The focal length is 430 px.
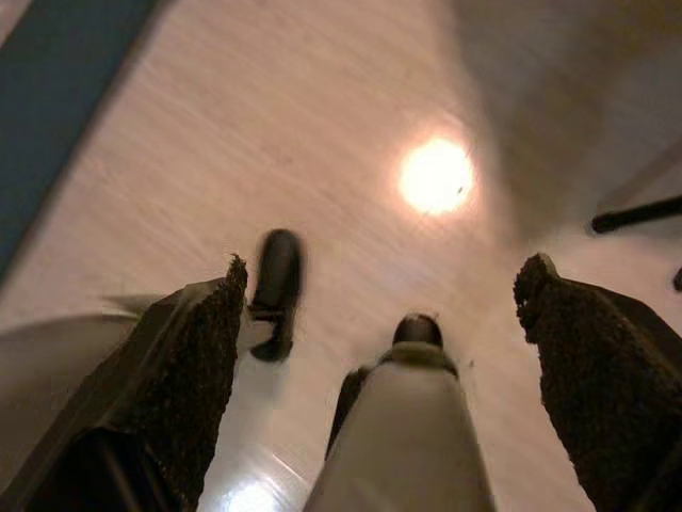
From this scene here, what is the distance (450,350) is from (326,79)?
0.439 m

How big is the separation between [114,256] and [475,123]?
0.612 metres

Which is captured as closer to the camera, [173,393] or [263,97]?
[173,393]

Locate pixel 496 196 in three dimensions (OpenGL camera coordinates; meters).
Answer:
(0.218, 0.076, -0.608)

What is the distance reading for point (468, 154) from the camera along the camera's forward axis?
0.616 m

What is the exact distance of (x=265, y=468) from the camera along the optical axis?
0.649 meters

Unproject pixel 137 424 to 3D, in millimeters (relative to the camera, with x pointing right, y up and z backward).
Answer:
(-28, -24, -60)

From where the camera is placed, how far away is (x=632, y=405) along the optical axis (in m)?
0.066

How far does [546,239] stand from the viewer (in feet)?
1.936

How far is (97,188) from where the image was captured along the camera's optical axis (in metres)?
0.734

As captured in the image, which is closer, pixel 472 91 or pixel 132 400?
pixel 132 400

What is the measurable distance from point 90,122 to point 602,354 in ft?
2.769

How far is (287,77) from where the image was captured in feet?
2.191

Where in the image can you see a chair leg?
(640,213)

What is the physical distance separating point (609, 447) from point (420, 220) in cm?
56.3

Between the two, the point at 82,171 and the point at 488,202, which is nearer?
the point at 488,202

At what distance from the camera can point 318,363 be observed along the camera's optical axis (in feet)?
2.101

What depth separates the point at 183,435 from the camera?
0.071 m
